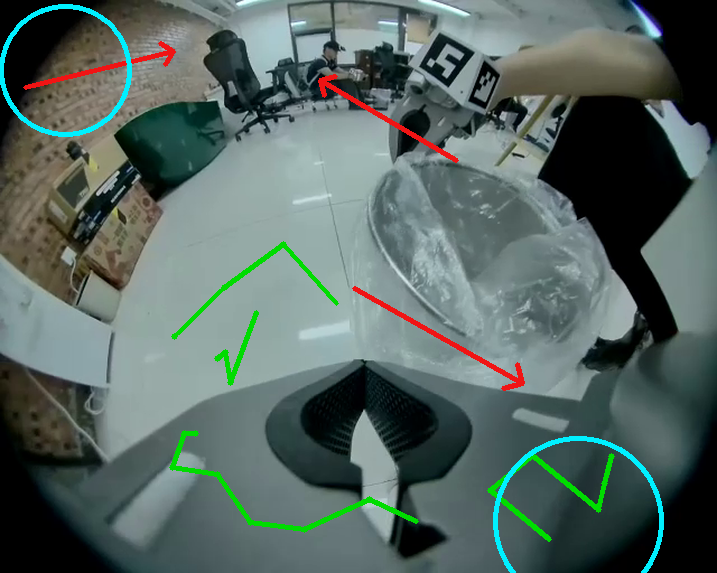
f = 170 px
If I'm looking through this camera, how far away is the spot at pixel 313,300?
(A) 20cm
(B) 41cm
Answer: B
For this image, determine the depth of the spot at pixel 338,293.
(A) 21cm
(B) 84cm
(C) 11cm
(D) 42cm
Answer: D
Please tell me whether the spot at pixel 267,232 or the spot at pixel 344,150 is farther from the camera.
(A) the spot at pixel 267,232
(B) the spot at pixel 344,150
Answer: B
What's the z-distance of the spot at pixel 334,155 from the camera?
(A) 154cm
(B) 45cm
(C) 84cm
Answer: C
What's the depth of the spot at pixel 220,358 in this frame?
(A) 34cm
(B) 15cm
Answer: A
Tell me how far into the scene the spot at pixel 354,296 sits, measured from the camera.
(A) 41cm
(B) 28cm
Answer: A
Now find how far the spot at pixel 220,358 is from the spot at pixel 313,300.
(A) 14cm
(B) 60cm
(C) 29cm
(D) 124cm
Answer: C
